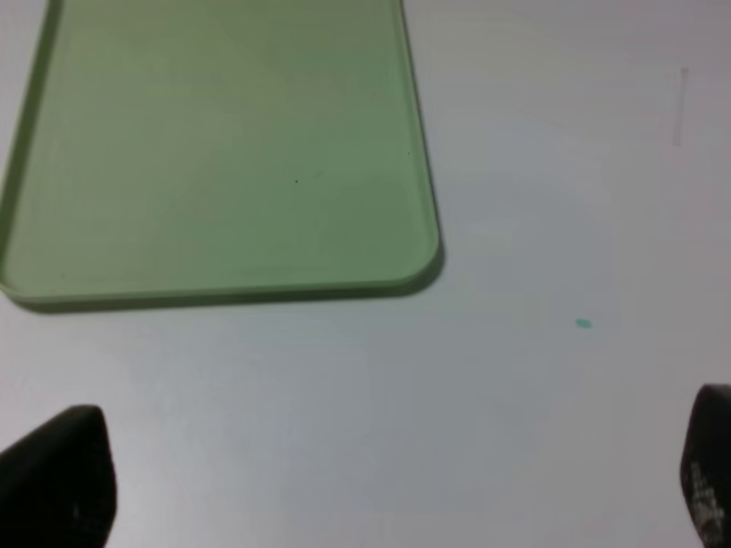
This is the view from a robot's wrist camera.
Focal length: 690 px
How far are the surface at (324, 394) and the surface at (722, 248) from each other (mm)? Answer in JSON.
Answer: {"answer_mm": 250}
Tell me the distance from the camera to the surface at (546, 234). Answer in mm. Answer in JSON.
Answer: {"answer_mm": 416}
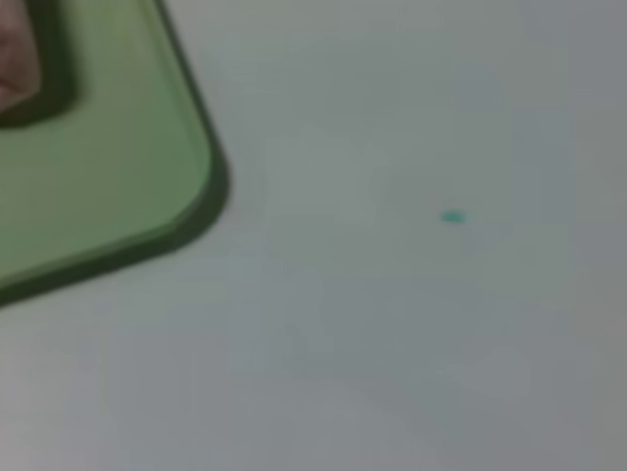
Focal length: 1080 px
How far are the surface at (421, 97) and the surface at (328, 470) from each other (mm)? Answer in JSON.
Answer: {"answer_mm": 151}
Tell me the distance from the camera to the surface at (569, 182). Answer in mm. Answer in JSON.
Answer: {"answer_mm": 397}
